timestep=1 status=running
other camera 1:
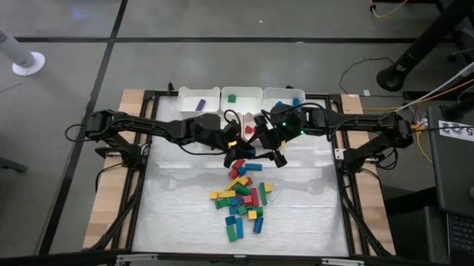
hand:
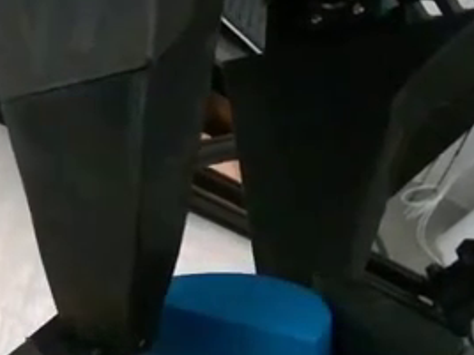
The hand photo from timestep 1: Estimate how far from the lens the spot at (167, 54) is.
The camera is 2.6 in from the spot at (167, 54).
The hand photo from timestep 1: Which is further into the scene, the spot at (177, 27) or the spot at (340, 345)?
The spot at (340, 345) is further.
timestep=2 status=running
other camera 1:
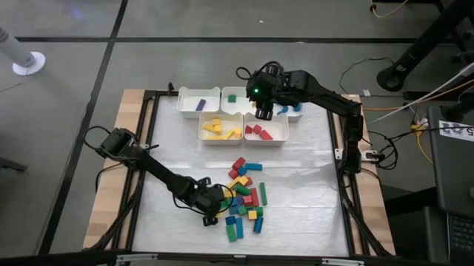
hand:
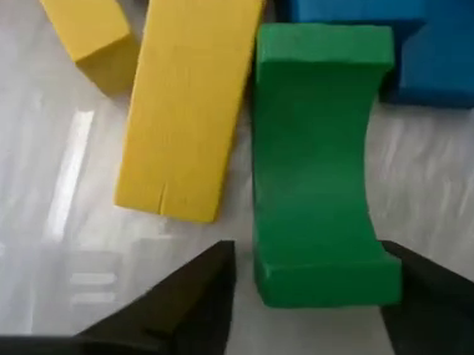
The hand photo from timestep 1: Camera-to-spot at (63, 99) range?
Close to 2.7 in.
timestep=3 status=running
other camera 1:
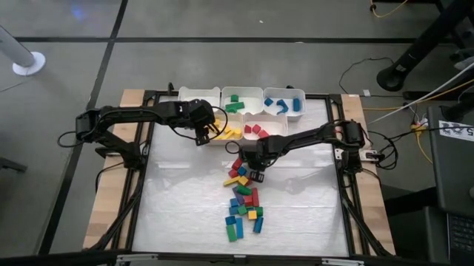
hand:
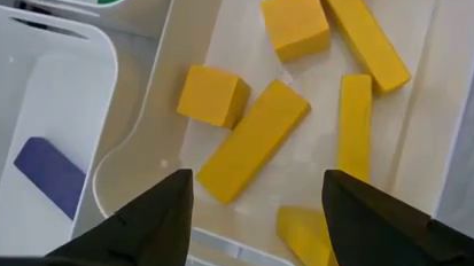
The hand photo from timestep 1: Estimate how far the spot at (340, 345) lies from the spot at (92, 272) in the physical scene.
Best guess: 1.5 in.
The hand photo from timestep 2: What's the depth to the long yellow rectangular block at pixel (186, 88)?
3.4 in from the camera.
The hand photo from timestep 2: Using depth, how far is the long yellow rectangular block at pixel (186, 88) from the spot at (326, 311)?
Roughly 2.8 in.
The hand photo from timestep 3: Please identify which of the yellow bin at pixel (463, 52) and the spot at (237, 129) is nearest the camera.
The nearer one is the yellow bin at pixel (463, 52).
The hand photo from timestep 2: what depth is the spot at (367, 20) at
It's about 3.5 in away.
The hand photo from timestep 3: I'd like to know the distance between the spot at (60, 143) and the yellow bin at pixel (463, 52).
Straight line: 9.9 in.
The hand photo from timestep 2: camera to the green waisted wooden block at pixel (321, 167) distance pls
I'd say 3.7 in.
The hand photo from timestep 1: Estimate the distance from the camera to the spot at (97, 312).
Estimated at 2.9 in.
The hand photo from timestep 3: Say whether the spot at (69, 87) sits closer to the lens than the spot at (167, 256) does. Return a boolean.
false
